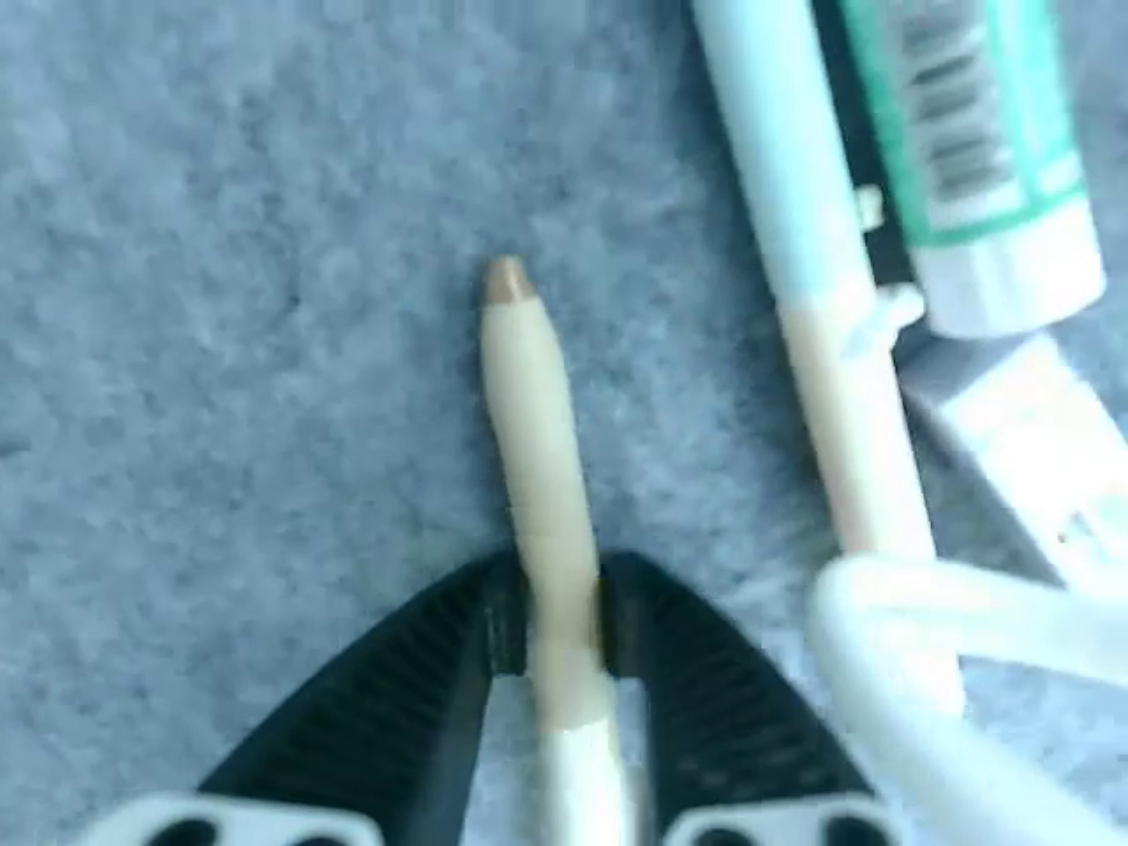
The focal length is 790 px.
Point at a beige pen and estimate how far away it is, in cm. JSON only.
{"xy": [589, 809], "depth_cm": 13.1}
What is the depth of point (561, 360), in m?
0.115
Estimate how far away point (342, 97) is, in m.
0.103
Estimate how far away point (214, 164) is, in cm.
10.5
